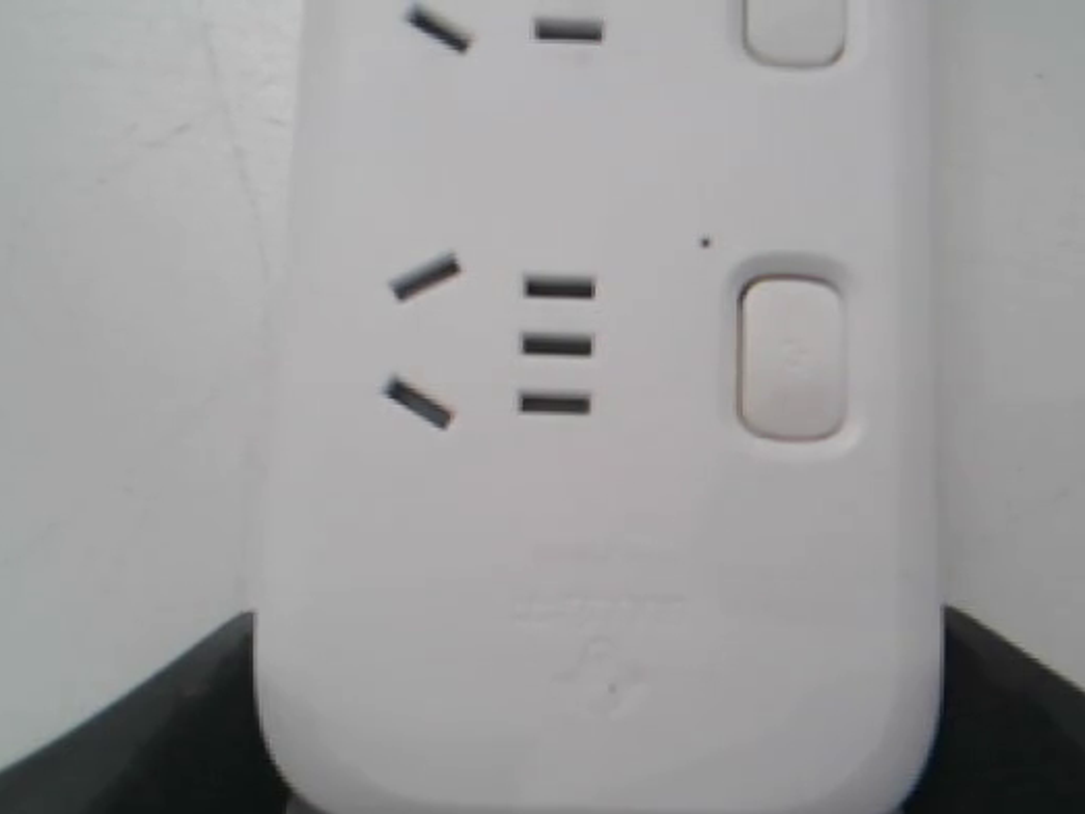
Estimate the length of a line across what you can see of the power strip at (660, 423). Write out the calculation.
True size ≈ 6.7 cm
Edge pixels: (285, 423), (930, 423)
Apparent size = 930 - 285 = 645 px
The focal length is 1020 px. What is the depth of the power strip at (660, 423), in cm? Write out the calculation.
Depth = focal length × true size / apparent size = 1020 × 6.7 / 645 = 10.6 cm
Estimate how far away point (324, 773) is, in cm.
9.8
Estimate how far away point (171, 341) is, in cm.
13.3
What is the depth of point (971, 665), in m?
0.101
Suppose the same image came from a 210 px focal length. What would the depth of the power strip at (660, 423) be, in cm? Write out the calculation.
Depth = focal length × true size / apparent size = 210 × 6.7 / 645 = 2.2 cm
